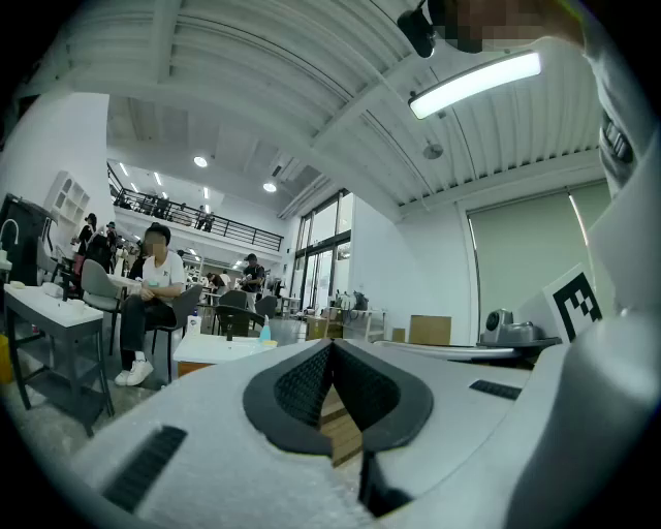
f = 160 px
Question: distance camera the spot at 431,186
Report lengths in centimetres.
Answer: 205.1cm

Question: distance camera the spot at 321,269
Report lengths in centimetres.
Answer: 489.1cm

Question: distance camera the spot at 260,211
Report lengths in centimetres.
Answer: 686.9cm

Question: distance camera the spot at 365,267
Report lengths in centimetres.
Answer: 316.2cm

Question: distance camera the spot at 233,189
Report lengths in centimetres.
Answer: 568.3cm

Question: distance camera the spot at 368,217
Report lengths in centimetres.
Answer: 341.6cm

